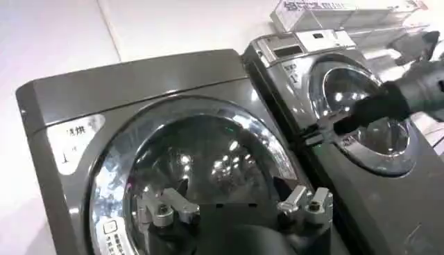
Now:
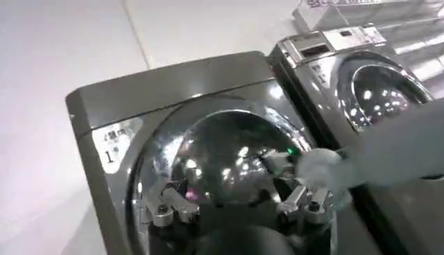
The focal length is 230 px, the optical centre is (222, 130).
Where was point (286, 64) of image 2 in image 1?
[260, 63]
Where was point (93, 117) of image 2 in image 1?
[48, 113]
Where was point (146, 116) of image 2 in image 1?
[109, 113]
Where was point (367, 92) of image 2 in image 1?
[338, 94]
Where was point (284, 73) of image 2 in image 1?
[258, 72]
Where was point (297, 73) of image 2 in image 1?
[270, 72]
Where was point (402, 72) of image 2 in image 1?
[371, 76]
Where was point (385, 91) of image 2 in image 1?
[355, 94]
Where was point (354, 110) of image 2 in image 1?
[326, 112]
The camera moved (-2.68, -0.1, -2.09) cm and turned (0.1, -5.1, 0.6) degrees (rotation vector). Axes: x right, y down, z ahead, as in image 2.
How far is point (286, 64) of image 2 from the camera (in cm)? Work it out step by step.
In image 1: (260, 63)
Lens distortion: small
Corrected for the turn = (260, 63) rotated by (-0.1, 5.1, -0.6) degrees = (281, 62)
Shift in x = 281 - 286 = -5 px, too small to triangulate
Estimated depth ~ 84.0 cm
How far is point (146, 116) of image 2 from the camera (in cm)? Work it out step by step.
In image 1: (109, 113)
Lens distortion: small
Corrected for the turn = (109, 113) rotated by (-0.1, 5.1, -0.6) degrees = (133, 115)
Shift in x = 133 - 146 = -13 px
Pixels from centre = 133 - 222 = -89 px
Depth = (focal length * move right - pixels from centre * move ahead) / shift = (230 * (-2.68) - (-89) * (-2.09)) / (-13) = (-616.4 - 186.01) / (-13) = -802.41 / (-13) = 61.7 cm
